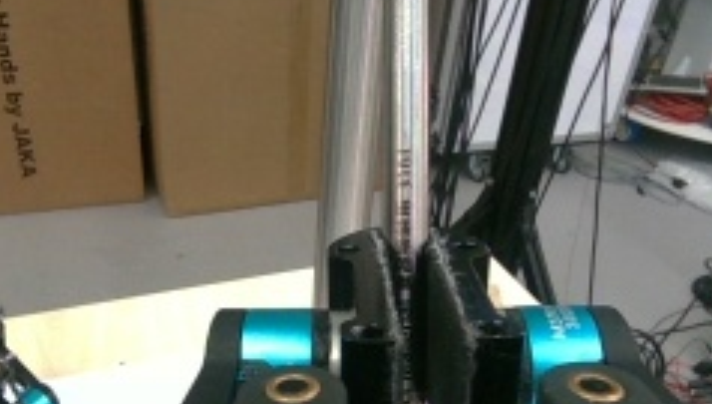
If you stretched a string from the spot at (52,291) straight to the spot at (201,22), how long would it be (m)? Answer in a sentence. The Euclidean distance from the spot at (52,291) to the spot at (201,22) measures 0.750 meters.
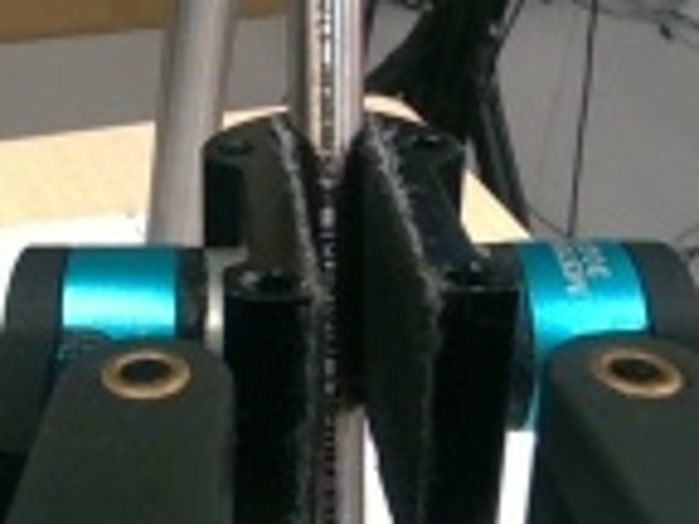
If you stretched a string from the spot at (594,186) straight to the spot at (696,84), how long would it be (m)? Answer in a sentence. The Euclidean distance from the spot at (594,186) to the spot at (696,84) measures 0.531 meters.
